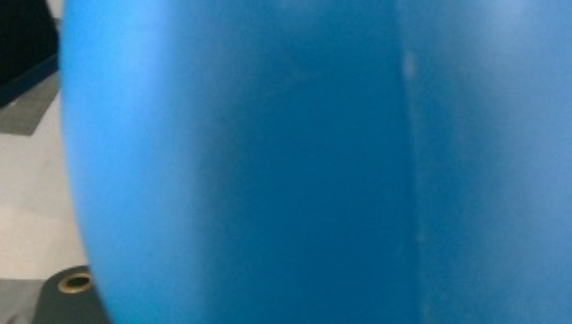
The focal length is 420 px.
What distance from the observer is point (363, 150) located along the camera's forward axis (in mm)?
45

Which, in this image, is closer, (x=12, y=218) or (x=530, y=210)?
(x=530, y=210)

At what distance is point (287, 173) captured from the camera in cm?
4.5

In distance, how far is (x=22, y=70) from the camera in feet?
0.20

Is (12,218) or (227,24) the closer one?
(227,24)

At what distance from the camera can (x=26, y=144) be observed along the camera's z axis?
119.2 cm

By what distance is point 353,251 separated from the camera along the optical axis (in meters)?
0.05

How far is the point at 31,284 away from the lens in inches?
14.49

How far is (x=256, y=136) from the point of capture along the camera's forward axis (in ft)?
0.15

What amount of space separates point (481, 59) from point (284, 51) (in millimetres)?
21

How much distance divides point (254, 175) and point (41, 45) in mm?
45

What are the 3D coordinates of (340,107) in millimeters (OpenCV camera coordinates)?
(6, -6, 45)

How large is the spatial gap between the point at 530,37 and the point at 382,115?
0.02 m

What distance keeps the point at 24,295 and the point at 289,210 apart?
39.0 centimetres

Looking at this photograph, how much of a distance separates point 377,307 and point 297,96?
0.03 metres

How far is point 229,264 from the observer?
0.151 feet

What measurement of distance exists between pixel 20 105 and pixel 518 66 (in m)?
1.52

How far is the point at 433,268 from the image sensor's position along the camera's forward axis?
47mm

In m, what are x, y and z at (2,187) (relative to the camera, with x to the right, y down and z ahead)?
(-0.771, 0.068, 1.092)

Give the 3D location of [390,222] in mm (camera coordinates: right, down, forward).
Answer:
(11, 7, 46)
